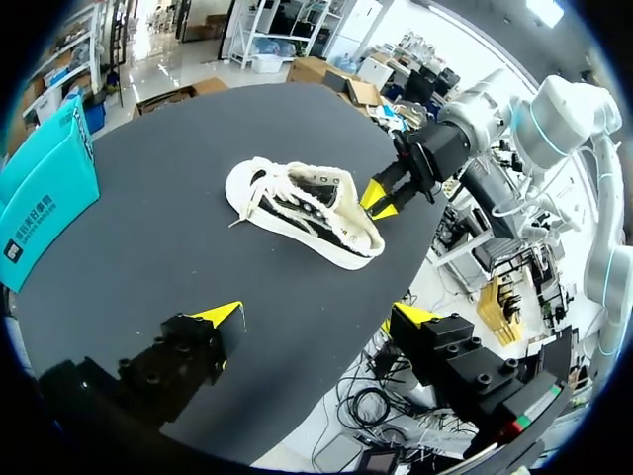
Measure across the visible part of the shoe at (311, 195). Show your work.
Real size ≈ 11.6 cm
Edges: (295, 239), (323, 166)
Size in the image = sqrt((323 - 295)^2 + (239 - 166)^2) = 78 px
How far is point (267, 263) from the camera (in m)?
0.285
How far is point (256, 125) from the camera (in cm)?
42.3
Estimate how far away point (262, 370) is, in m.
0.213
